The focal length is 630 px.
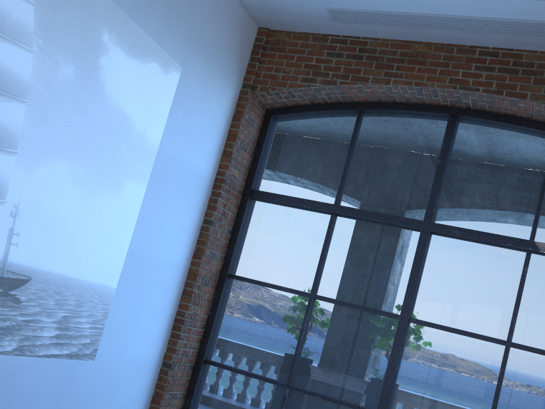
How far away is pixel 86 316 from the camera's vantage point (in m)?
4.55

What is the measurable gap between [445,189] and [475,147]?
45cm

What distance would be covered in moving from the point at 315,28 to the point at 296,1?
16.8 inches

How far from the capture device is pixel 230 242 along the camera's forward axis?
6.07 m

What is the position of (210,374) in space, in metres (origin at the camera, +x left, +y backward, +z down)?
(0.58, -5.87, 1.59)

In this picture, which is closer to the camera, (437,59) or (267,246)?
(437,59)

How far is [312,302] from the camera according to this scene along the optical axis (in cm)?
567

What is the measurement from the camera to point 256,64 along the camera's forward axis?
19.8 feet

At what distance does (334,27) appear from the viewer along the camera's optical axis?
18.7ft

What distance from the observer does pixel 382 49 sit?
5.62 m

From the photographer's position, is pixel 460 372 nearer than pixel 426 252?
Yes

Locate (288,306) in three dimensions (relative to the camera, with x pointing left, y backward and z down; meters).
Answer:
(-0.15, -5.77, 0.93)

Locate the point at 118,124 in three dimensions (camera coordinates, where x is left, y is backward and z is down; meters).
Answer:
(1.07, -4.55, -0.56)

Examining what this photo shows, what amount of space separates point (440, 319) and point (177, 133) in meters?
2.67

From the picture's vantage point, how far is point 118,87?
449cm

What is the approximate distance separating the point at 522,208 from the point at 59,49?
147 inches

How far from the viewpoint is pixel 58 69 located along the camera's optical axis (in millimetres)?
3975

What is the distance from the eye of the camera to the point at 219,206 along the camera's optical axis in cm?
581

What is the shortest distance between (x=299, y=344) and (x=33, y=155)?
2.84 metres

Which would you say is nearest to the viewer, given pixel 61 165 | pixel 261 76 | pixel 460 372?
pixel 61 165

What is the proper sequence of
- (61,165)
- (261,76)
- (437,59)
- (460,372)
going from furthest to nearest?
1. (261,76)
2. (437,59)
3. (460,372)
4. (61,165)

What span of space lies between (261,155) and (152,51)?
1.76 metres

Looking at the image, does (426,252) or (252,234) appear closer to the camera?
(426,252)
